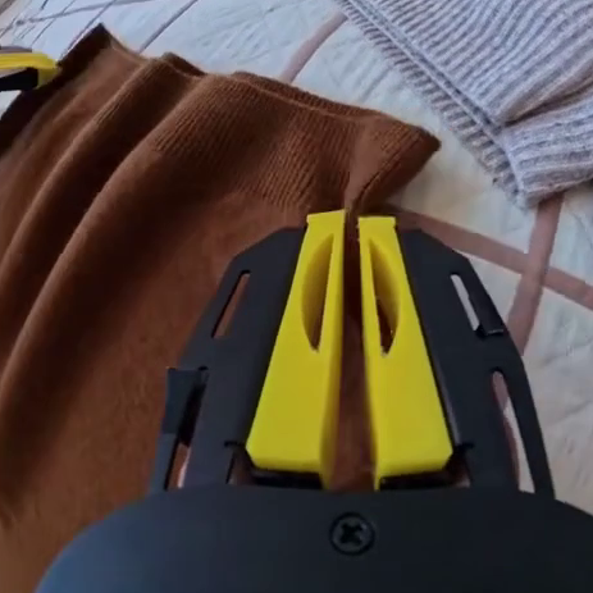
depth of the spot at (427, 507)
approx. 0.048 m
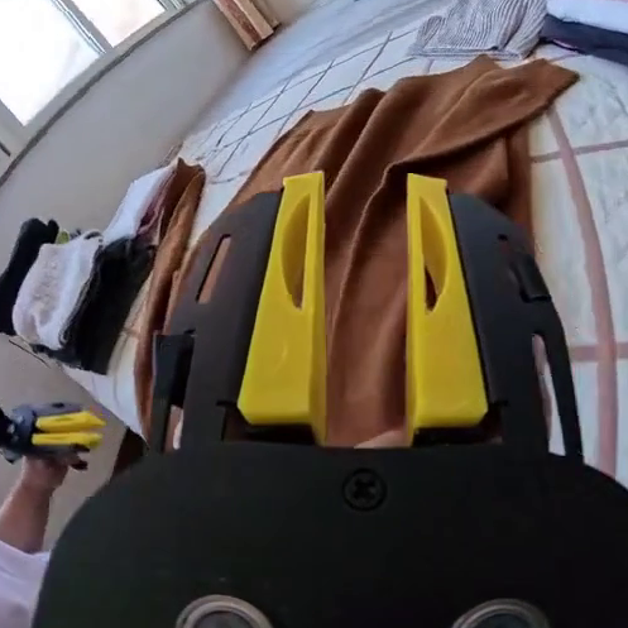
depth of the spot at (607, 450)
approx. 0.164 m
